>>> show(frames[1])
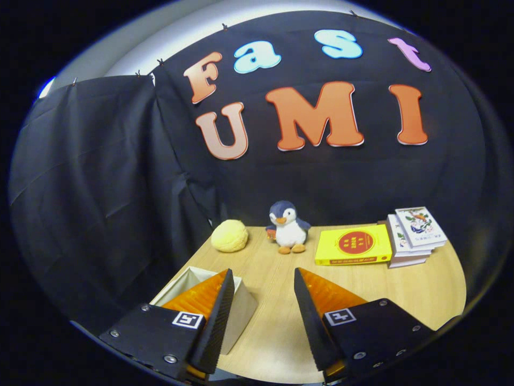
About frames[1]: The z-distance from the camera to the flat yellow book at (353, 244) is 512 millimetres.
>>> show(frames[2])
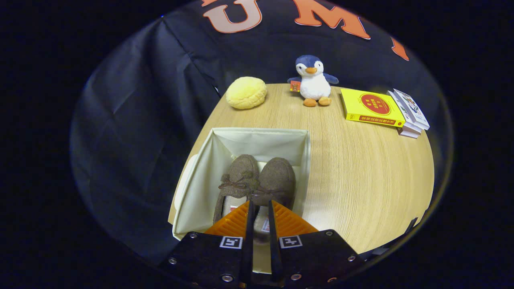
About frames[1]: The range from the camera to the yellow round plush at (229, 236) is 689 millimetres.
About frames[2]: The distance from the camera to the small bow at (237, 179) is 264 millimetres.
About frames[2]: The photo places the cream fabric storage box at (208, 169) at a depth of 260 millimetres.
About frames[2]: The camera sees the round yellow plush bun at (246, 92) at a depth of 435 millimetres.
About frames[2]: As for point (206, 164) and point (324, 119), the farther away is point (324, 119).
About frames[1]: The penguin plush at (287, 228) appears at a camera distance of 630 millimetres.
